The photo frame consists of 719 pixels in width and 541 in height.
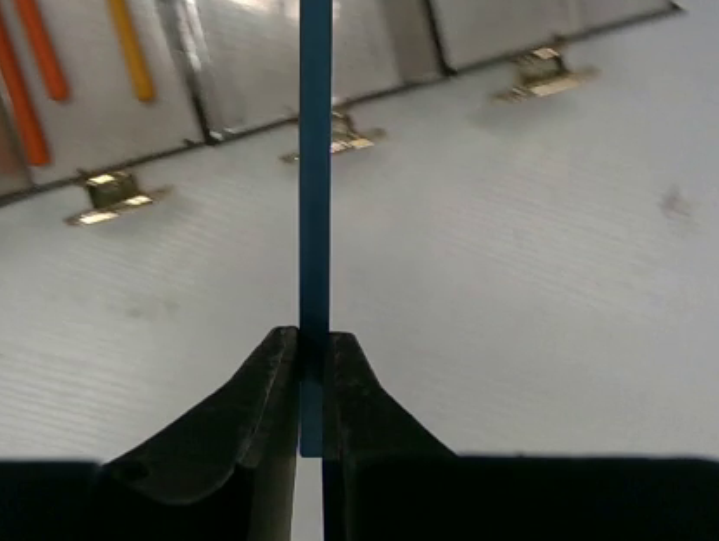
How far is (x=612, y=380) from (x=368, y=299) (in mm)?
120

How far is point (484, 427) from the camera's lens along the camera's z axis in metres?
0.308

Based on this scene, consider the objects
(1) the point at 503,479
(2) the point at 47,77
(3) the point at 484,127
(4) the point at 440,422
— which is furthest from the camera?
(4) the point at 440,422

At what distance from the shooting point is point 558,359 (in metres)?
0.306

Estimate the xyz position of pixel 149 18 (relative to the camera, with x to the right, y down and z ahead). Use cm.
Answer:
(-8.1, -9.7, 25.7)

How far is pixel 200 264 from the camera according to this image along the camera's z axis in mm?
279

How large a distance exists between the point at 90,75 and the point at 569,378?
240 mm

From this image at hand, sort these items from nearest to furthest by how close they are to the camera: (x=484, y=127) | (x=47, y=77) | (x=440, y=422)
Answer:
(x=47, y=77), (x=484, y=127), (x=440, y=422)

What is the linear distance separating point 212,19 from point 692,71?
200 mm

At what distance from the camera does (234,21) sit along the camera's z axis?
261mm

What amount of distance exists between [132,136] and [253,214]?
2.23 inches

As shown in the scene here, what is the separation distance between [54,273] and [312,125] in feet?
0.619

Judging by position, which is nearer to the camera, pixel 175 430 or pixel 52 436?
pixel 175 430

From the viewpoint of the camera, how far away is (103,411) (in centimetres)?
28.6

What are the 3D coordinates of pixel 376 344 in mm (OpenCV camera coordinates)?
(7, 32, 294)

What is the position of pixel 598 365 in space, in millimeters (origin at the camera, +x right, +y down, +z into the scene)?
(108, 43, 309)

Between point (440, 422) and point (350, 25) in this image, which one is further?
point (440, 422)

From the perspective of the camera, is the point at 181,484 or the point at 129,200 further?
the point at 129,200

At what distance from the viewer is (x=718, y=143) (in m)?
0.295

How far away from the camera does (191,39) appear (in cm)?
26.0

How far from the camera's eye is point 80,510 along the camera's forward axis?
0.040 metres

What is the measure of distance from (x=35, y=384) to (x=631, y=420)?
26.6 centimetres

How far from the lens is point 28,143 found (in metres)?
0.258
